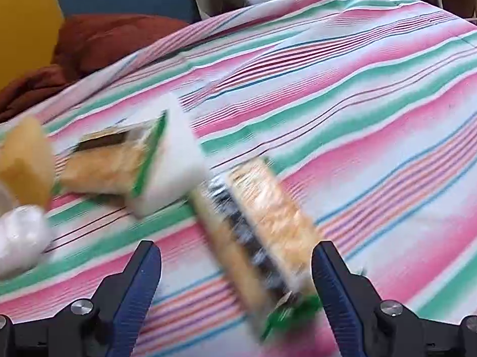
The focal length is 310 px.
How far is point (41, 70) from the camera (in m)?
0.32
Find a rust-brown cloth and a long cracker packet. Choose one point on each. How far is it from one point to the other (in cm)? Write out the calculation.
Rust-brown cloth: pixel (92, 42), depth ≈ 48.6 cm
Long cracker packet: pixel (263, 237), depth ≈ 14.7 cm
Difference in the image plane ≈ 37.2 cm
Depth difference = 48.6 - 14.7 = 33.9 cm
Total distance = √(difference in the image plane² + depth difference²) = √(37.2² + 33.9²) = 50.3 cm
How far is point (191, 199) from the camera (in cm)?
19.1
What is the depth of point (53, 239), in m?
0.19
